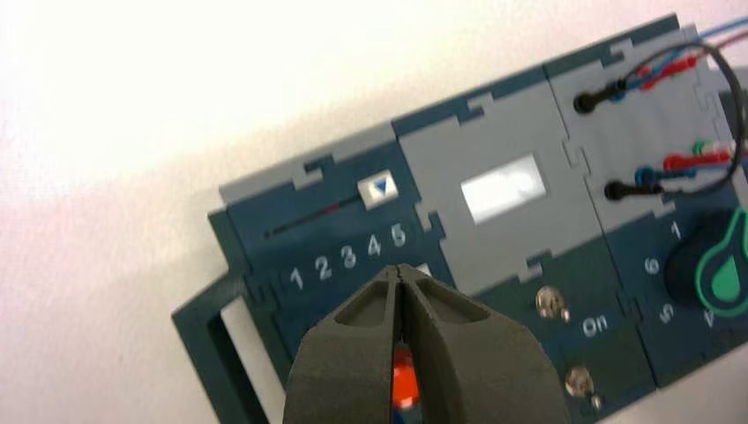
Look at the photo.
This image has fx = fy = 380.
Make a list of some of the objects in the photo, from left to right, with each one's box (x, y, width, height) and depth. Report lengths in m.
gray electronic task board: [174, 16, 574, 407], 0.221 m
black cable: [573, 79, 54, 36], 0.221 m
blue cable: [634, 158, 114, 28], 0.234 m
red cable: [637, 30, 111, 62], 0.206 m
red cable: [663, 150, 69, 20], 0.232 m

